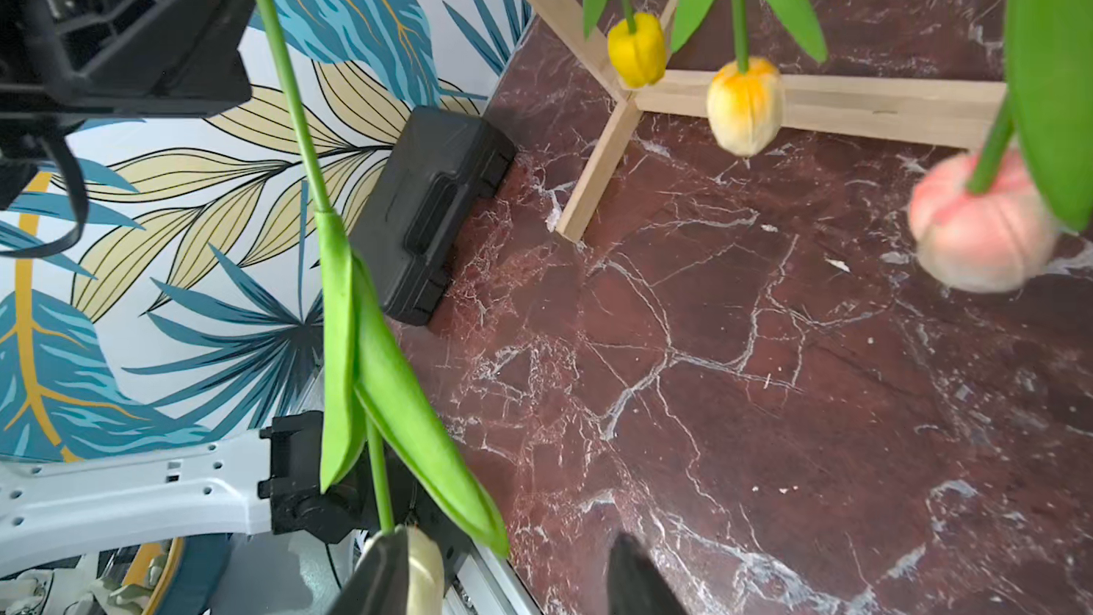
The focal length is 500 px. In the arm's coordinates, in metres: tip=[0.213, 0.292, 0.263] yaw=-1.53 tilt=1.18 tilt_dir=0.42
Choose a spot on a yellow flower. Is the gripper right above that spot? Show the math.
Yellow flower: pixel (745, 94)
Where the gripper would land: (834, 596)
Gap right in the picture ≈ 0.053 m, ignoring height (the point only appears left of the landing spot because of the viewpoint)
Gap up in the picture ≈ 0.191 m
Picture right, in the arm's axes = (cos(yaw), sin(yaw)) = (cos(-1.53), sin(-1.53)) = (0.041, -0.999)
Picture up, in the arm's axes = (-sin(yaw), cos(yaw)) = (0.999, 0.041)
Move = gap right × picture right + gap up × picture up = 0.053 × (0.041, -0.999) + 0.191 × (0.999, 0.041) = (0.193, -0.045) m
Target = tip + move = (0.213, 0.292) + (0.193, -0.045) = (0.406, 0.247) m
Length of the move = √(0.193² + (-0.045)²) = 0.198 m
Lined up (within 0.02 m)? 0.198 ≥ 0.02, so no
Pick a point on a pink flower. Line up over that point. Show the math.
Pink flower: pixel (985, 238)
Where the gripper would land: (834, 596)
Gap right in the picture ≈ 0.104 m
Gap up in the picture ≈ 0.096 m
Picture right, in the arm's axes = (cos(yaw), sin(yaw)) = (cos(-1.53), sin(-1.53)) = (0.041, -0.999)
Picture up, in the arm's axes = (-sin(yaw), cos(yaw)) = (0.999, 0.041)
Move = gap right × picture right + gap up × picture up = 0.104 × (0.041, -0.999) + 0.096 × (0.999, 0.041) = (0.100, -0.100) m
Target = tip + move = (0.213, 0.292) + (0.100, -0.100) = (0.313, 0.192) m
Length of the move = √(0.100² + (-0.100)²) = 0.141 m
Already lined up (within 0.02 m)? 0.141 ≥ 0.02, so no
